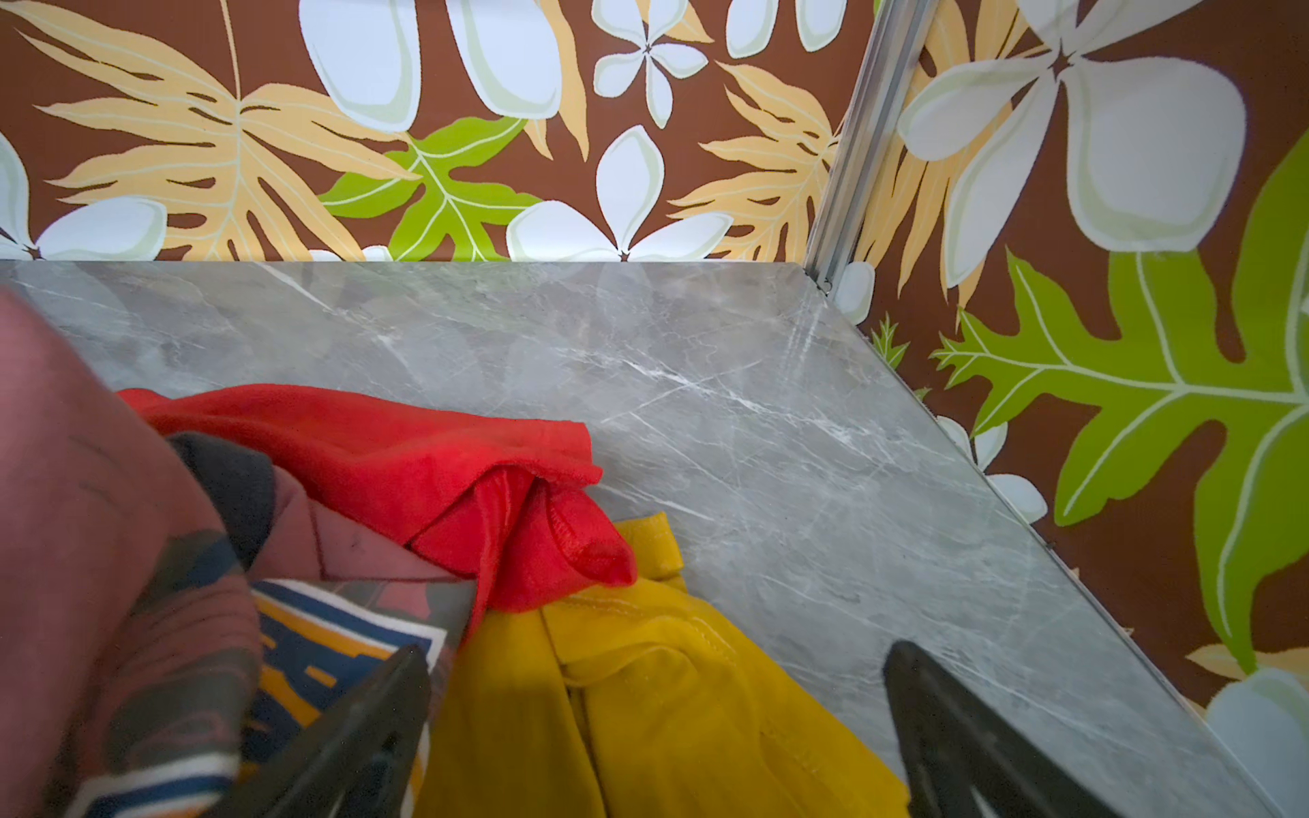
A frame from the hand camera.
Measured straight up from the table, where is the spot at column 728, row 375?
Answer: 0.00 m.
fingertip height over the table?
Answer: 0.10 m.
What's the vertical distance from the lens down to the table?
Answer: 0.19 m.
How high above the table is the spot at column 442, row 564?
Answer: 0.06 m.
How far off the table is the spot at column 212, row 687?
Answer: 0.10 m.
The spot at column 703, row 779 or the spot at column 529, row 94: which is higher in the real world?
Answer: The spot at column 529, row 94.
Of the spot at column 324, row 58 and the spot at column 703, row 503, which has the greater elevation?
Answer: The spot at column 324, row 58.
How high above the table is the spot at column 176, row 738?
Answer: 0.10 m.
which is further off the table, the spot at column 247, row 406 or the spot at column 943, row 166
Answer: The spot at column 943, row 166.
